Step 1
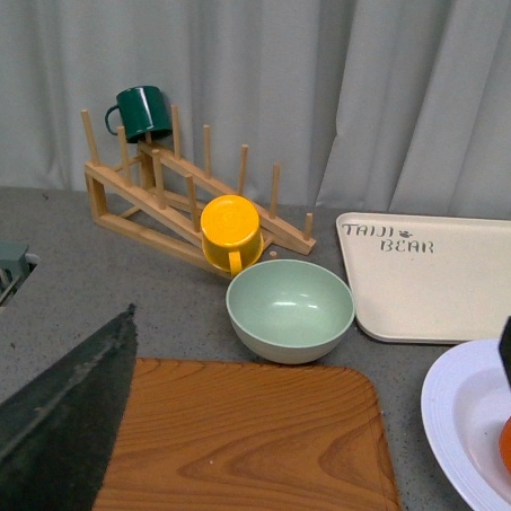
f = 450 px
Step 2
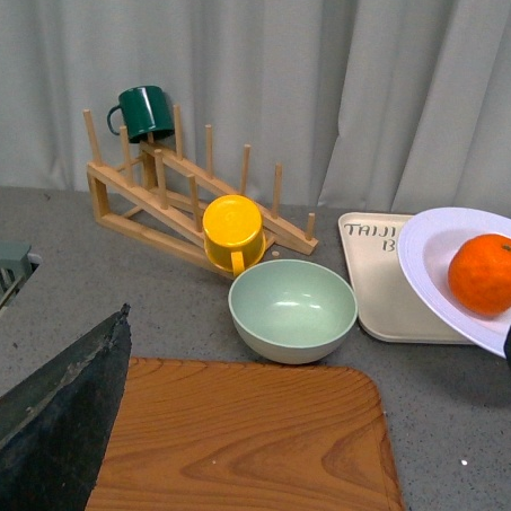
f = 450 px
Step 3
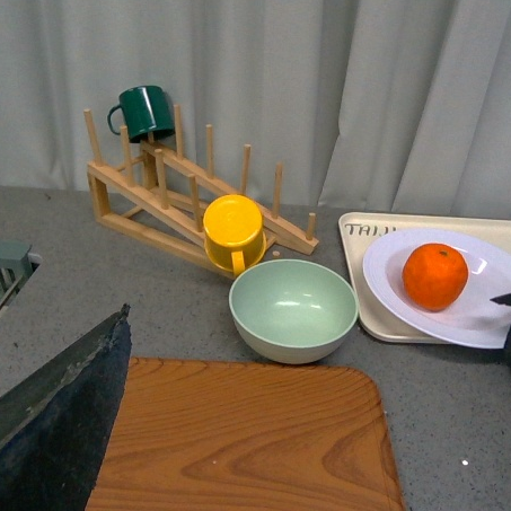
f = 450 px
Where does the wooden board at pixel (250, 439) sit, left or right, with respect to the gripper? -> Left.
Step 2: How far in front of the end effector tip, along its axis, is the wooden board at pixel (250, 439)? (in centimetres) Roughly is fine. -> 18 cm.
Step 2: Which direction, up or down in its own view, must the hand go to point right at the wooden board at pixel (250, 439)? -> Down.
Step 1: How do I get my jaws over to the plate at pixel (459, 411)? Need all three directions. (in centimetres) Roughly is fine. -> Right by 17 cm, down by 27 cm, forward by 21 cm.
